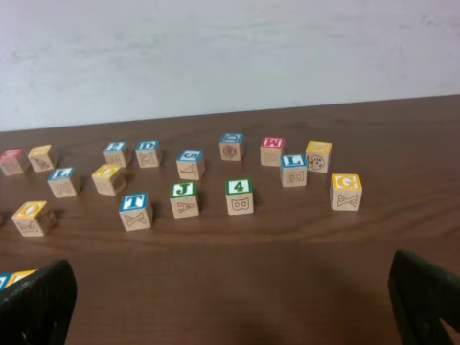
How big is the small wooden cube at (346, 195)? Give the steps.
True span ≈ 4.1 cm
Edge pixels: (346, 173), (346, 210)
Apparent span = 210 - 173 = 37 px
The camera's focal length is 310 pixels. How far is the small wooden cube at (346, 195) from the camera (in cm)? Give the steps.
Depth = focal length × true span / apparent span = 310 × 4.1 / 37 = 34.4 cm
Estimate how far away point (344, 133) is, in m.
0.50
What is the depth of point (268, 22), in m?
0.53
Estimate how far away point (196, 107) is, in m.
0.62
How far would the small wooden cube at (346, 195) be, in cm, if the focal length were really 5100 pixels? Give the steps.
Depth = focal length × true span / apparent span = 5100 × 4.1 / 37 = 565.1 cm
